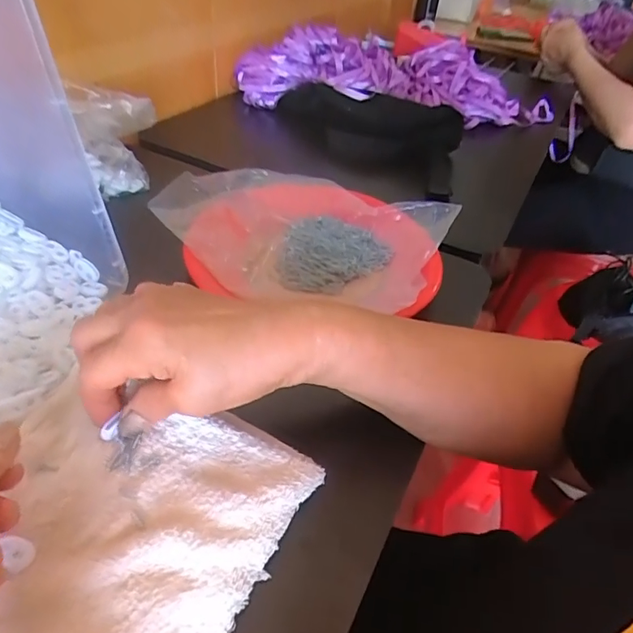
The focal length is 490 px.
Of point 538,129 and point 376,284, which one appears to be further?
point 538,129

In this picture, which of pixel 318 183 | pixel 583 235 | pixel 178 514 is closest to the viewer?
pixel 178 514

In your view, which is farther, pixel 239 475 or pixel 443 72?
pixel 443 72

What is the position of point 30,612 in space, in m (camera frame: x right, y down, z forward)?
(-0.130, 0.134, 0.224)

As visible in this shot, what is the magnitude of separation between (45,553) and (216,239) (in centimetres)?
27.8

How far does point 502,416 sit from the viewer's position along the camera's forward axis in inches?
12.35

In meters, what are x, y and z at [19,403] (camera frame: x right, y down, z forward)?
(-0.181, 0.053, 0.300)

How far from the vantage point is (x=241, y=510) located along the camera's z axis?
26.0 cm

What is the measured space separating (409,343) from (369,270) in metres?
0.18

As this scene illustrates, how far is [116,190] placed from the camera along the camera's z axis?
0.54 meters

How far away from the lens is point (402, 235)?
50.0 cm

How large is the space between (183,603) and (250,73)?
73.4 centimetres

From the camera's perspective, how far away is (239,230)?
0.47m

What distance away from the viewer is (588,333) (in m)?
0.83

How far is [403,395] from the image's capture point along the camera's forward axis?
29.8 cm

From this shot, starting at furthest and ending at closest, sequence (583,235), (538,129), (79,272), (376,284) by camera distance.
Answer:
(583,235), (538,129), (376,284), (79,272)

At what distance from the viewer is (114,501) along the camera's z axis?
26.9 centimetres

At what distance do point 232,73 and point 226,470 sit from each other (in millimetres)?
682

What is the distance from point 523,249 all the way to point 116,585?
3.676ft

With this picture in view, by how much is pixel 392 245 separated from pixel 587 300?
1.904 ft

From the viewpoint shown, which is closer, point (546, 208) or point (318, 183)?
point (318, 183)

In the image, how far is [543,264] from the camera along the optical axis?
1203mm

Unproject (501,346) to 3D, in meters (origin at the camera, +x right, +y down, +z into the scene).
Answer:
(0.127, 0.020, 0.340)
